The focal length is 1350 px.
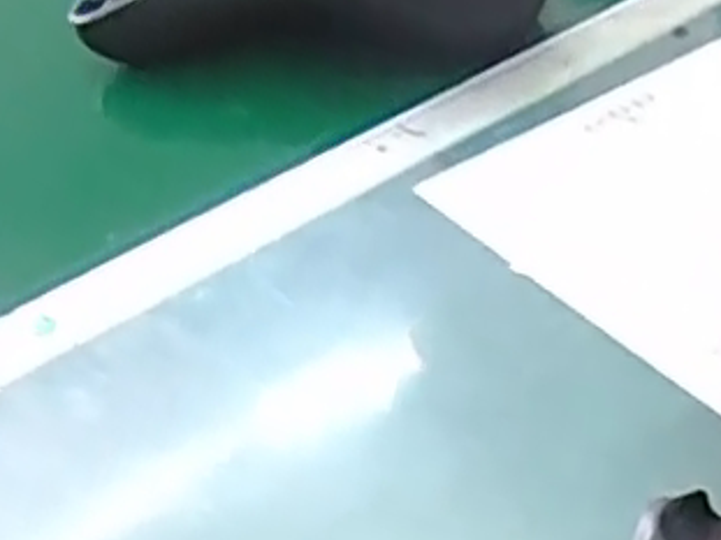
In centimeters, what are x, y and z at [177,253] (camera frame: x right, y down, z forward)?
(-8.2, -0.7, 61.3)

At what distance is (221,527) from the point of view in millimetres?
485

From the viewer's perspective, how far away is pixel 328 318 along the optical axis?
0.555m

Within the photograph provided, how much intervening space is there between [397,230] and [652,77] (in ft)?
0.549

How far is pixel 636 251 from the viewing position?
59.4cm

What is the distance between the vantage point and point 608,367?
0.507m

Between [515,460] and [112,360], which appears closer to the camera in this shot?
[515,460]

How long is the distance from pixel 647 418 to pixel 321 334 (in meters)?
0.140

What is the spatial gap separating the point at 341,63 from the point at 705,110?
0.651 ft

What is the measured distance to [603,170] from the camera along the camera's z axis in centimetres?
62.9

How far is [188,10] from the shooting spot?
73.0 cm

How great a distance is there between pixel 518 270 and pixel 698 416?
0.421 feet

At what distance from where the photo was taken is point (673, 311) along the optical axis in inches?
22.31

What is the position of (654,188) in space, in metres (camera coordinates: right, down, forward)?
(0.137, -0.038, 0.624)

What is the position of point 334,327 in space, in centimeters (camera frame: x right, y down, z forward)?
(-1.0, 2.4, 55.1)

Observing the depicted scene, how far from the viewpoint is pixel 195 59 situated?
0.755m

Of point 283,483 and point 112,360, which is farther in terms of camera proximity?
point 112,360

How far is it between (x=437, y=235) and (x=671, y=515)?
0.192m

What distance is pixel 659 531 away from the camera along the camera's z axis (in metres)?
0.426

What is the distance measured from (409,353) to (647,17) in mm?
285
